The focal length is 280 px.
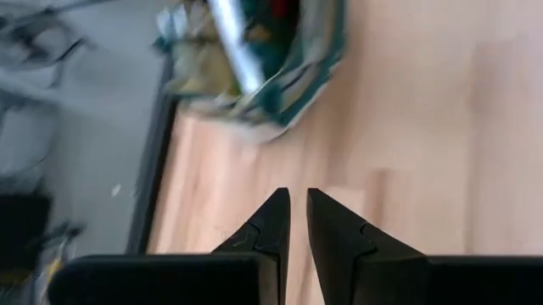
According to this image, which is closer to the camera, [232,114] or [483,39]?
[232,114]

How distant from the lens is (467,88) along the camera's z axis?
0.897 ft

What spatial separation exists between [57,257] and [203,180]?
207.4 centimetres

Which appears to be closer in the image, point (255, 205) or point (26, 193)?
point (255, 205)

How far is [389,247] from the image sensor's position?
6.1 centimetres

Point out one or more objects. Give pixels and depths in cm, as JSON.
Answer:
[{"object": "pale shaft", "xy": [233, 42], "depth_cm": 19.8}]

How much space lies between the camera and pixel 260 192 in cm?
34.7

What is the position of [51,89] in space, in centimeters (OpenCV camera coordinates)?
(-185.8, -54.8, 226.8)

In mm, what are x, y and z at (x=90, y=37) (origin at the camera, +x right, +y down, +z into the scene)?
(-1480, -947, 2193)

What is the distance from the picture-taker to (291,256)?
315 millimetres

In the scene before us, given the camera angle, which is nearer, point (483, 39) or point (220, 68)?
point (220, 68)

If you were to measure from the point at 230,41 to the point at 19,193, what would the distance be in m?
2.44

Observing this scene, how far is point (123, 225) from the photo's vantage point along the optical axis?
1628 mm

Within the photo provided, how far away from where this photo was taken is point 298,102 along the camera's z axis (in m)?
0.23

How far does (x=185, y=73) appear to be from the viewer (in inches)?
9.41

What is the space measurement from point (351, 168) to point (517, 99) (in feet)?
0.54

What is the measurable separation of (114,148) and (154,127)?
162.4 centimetres

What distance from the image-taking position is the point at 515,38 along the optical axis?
264 mm
